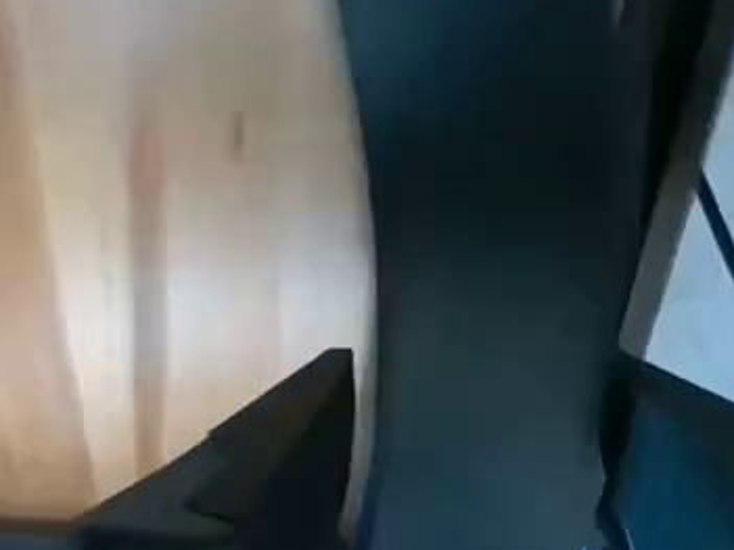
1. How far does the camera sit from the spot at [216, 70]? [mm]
approx. 113 millimeters
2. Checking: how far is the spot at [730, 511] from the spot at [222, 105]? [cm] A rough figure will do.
approx. 9 centimeters
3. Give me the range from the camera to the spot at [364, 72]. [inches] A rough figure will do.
approx. 3 inches
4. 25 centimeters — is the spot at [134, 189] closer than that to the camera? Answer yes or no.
yes
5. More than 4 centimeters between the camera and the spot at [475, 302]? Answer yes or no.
yes
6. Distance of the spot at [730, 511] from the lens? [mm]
approx. 64 millimeters
